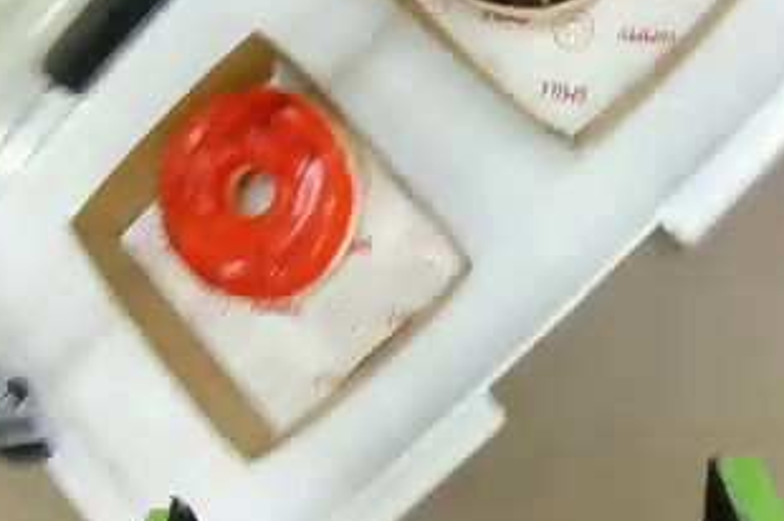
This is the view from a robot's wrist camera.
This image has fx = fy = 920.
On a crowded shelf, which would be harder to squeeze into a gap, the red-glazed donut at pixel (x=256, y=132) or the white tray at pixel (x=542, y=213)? The white tray
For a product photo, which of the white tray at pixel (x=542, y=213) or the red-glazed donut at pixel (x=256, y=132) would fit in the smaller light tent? The red-glazed donut
